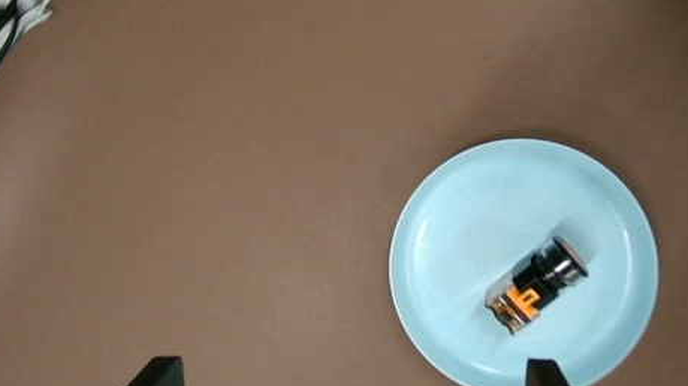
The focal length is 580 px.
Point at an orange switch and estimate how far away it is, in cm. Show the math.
Pixel: (539, 286)
Endpoints: (495, 318), (573, 252)
Span in the image = √((573 − 495)² + (318 − 252)²) = 102 px
True span ≈ 6.9 cm
Depth = focal length × true span / span in the image = 580 × 6.9 / 102 = 39.2 cm
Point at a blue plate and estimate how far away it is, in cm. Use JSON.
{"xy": [434, 253], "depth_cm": 42.5}
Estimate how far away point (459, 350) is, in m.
0.43
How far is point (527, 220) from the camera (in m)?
0.42
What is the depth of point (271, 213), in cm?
44.9
